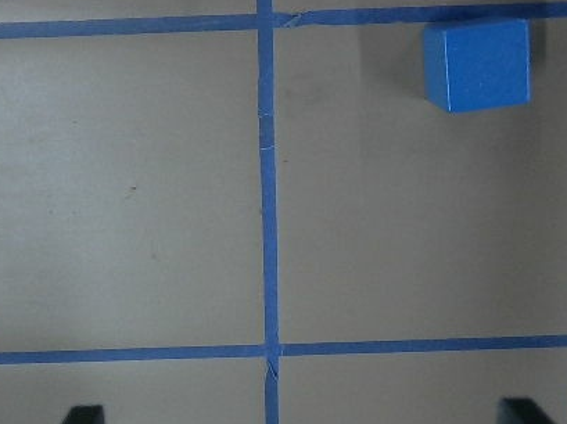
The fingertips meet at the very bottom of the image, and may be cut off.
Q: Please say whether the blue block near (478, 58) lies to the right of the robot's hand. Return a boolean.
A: true
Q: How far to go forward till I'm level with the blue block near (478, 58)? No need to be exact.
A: Looks like 22 centimeters.
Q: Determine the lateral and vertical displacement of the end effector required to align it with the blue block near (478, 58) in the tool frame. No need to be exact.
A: The gripper should go 12 centimeters right and 11 centimeters up.
